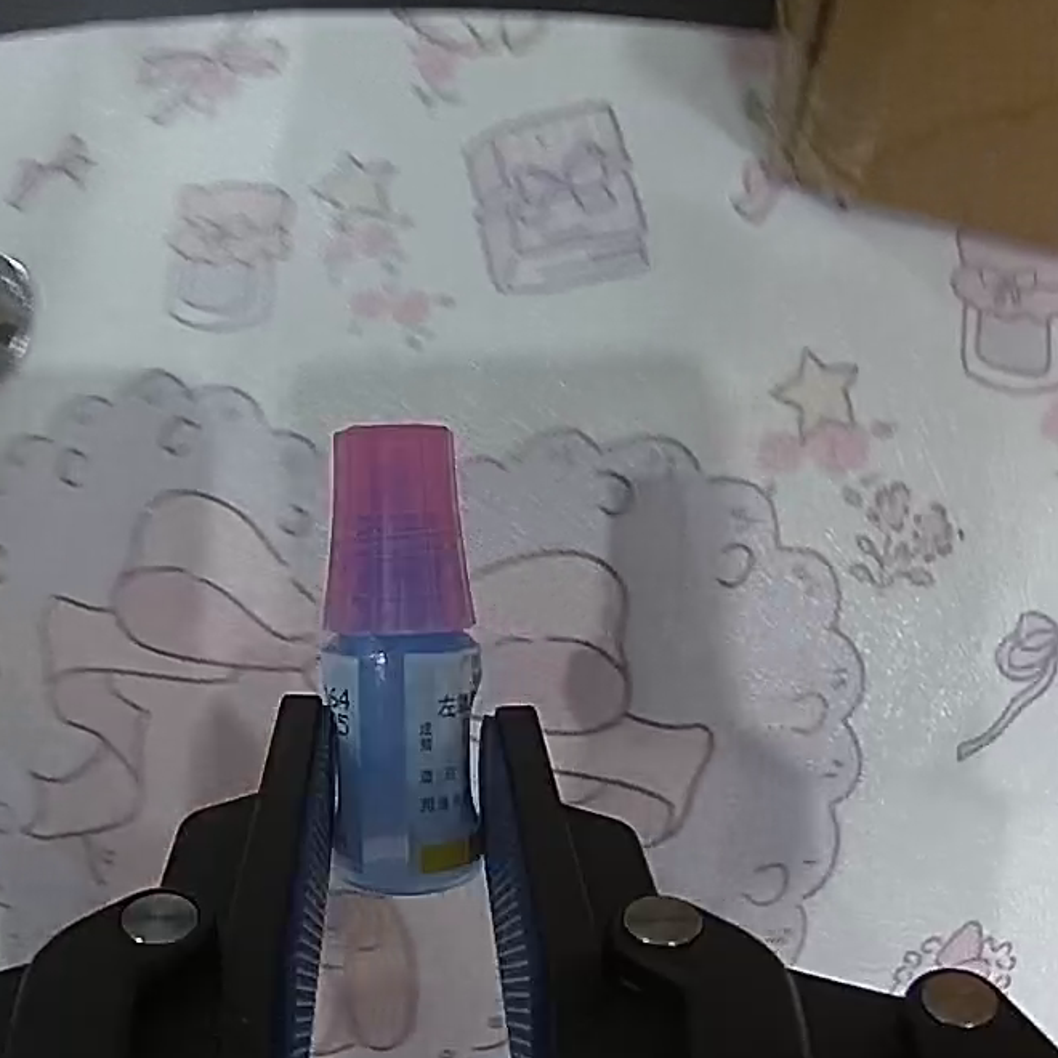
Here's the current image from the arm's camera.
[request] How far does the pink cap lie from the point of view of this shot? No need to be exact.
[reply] 0.13 metres.
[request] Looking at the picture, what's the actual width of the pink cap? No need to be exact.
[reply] 0.02 metres.
